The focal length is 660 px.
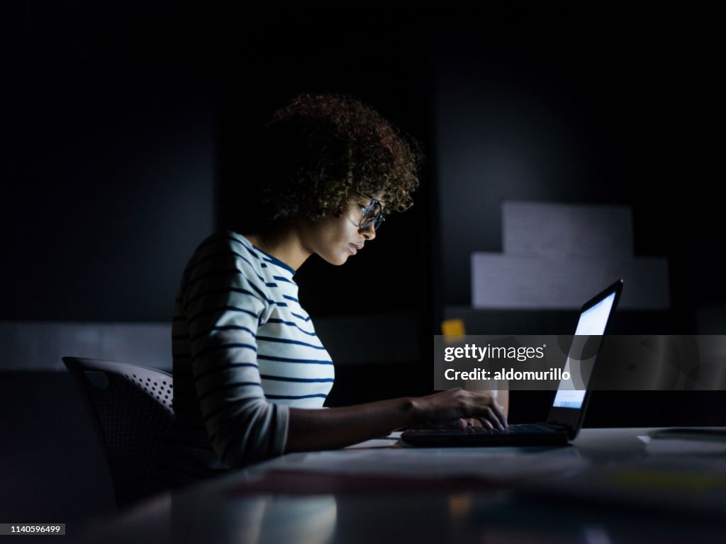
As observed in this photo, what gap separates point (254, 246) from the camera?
50.1 inches

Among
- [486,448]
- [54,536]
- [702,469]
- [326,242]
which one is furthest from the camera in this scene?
[54,536]

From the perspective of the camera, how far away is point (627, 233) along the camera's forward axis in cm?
313

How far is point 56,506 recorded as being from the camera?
2.78 meters

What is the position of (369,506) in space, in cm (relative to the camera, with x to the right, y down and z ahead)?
(1, 19, 54)

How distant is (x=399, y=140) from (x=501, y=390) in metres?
0.62

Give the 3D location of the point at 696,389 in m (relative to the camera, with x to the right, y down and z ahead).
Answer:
(1.48, 0.52, 2.95)

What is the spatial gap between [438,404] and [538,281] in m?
2.13

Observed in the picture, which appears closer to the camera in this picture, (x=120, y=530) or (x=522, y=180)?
(x=120, y=530)

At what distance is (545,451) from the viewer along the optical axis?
3.13ft

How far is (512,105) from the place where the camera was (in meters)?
3.14

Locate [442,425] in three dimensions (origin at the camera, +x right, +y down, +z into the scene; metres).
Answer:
(0.15, 0.29, 1.25)

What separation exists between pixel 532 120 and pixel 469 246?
0.70 meters

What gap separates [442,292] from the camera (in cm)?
291

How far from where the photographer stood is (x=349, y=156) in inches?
54.5

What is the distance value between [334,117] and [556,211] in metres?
1.94

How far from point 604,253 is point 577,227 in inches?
7.0

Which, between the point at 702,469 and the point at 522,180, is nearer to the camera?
the point at 702,469

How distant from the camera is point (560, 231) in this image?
3.07 metres

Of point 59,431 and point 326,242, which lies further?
point 59,431

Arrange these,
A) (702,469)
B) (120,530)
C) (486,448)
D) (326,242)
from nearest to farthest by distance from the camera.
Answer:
(120,530)
(702,469)
(486,448)
(326,242)

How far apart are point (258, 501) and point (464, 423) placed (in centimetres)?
68

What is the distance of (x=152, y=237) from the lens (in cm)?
334
